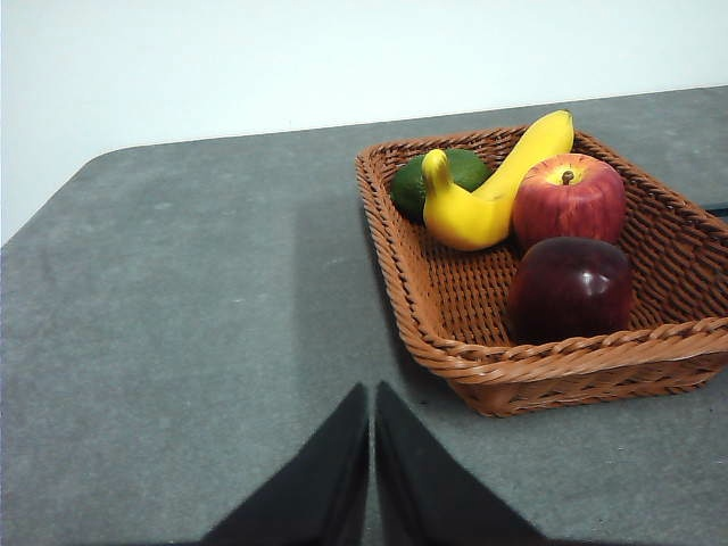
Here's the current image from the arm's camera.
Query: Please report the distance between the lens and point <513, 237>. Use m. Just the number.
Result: 0.390
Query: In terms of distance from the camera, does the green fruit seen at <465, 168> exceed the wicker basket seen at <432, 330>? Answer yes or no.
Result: Yes.
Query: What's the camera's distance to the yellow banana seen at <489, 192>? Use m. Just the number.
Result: 0.369
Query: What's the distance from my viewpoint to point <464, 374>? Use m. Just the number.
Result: 0.213
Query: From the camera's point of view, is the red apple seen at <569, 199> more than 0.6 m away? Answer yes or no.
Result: No.
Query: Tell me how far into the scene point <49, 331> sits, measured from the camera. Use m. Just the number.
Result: 0.351
